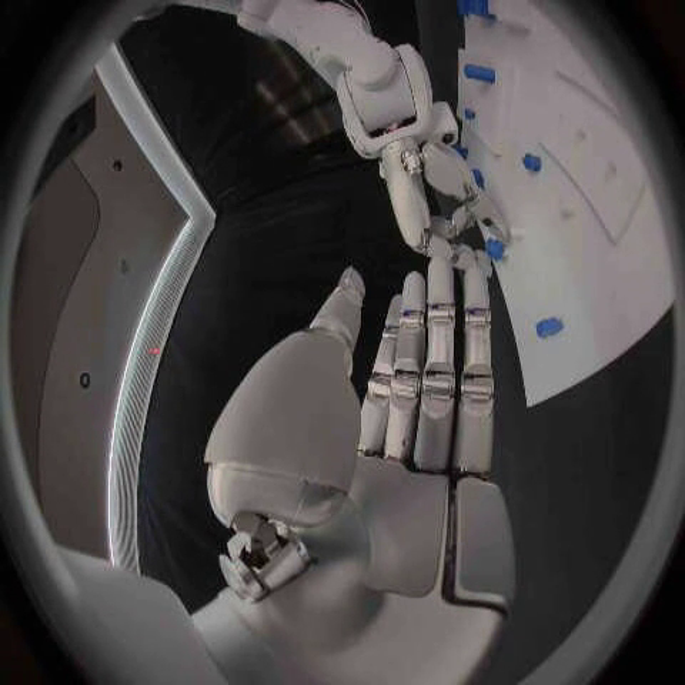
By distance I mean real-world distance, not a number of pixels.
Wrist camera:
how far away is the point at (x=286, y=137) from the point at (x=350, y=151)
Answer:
about 49.2 cm
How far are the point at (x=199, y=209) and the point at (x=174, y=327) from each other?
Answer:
about 84.4 cm
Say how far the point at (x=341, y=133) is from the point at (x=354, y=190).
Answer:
about 41.5 cm
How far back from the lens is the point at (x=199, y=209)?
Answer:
about 123.3 cm
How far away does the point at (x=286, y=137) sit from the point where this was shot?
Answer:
about 108.9 cm
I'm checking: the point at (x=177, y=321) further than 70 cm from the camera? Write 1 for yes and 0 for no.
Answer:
1
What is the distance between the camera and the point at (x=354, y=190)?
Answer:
about 108.4 cm
